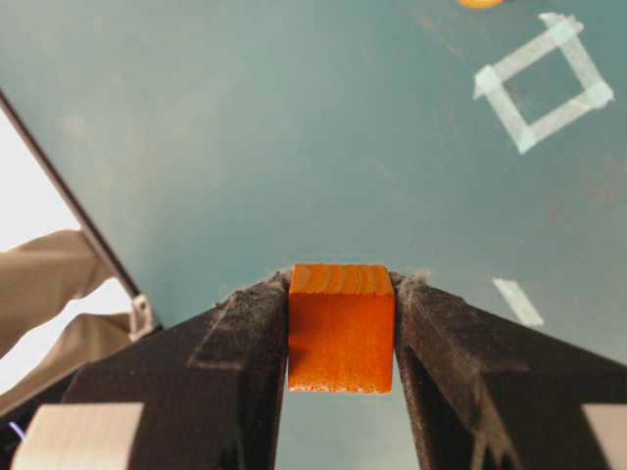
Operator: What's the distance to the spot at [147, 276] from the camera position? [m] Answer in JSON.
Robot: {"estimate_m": 0.504}
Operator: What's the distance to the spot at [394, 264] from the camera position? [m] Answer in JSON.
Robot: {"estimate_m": 0.465}
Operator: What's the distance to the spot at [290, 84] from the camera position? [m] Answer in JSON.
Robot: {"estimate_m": 0.446}
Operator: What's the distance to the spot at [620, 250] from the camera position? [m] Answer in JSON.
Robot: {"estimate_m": 0.433}
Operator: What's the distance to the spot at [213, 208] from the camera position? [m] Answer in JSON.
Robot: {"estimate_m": 0.480}
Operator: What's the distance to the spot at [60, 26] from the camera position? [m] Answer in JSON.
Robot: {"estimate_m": 0.462}
